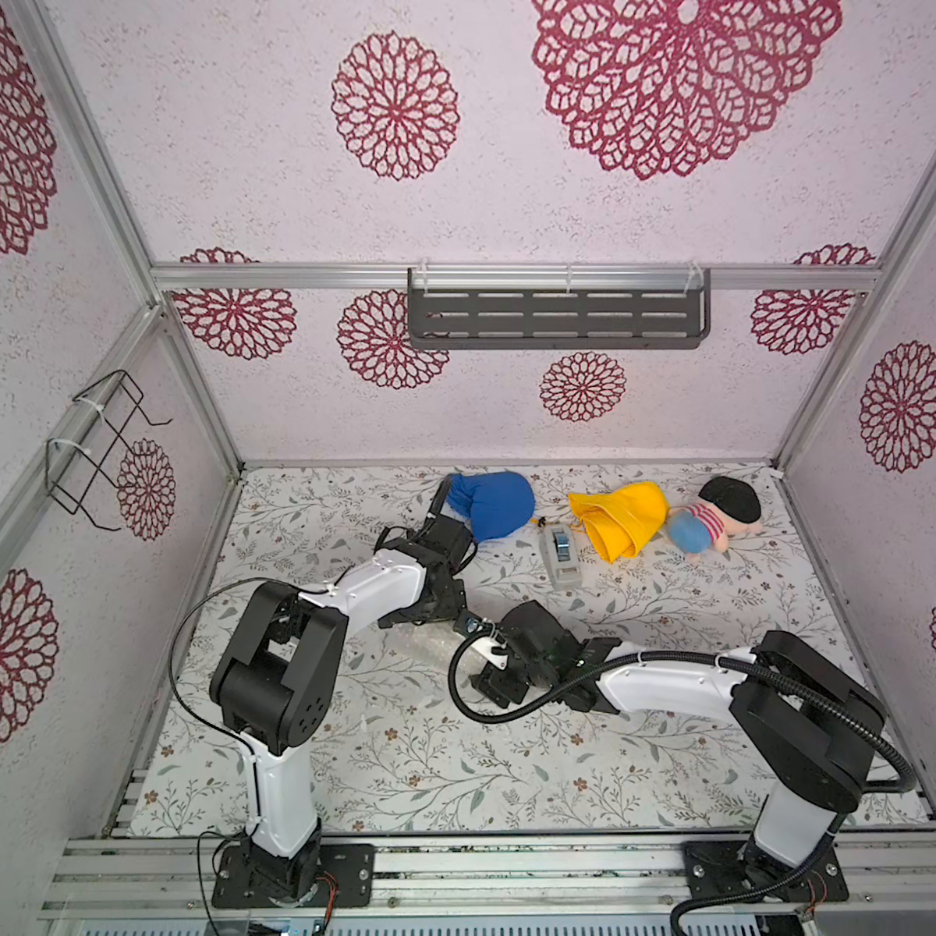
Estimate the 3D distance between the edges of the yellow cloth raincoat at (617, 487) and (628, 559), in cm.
15.2
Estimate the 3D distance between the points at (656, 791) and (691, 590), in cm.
35.6
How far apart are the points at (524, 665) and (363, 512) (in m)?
0.531
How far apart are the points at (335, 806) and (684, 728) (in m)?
0.526
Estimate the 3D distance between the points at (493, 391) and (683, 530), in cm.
45.0
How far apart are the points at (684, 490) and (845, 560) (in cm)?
31.7
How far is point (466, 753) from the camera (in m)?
0.859
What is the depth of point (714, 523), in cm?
105.1
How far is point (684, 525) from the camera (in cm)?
106.1
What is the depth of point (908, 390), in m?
0.931
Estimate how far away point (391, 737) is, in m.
0.873
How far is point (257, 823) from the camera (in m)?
0.608
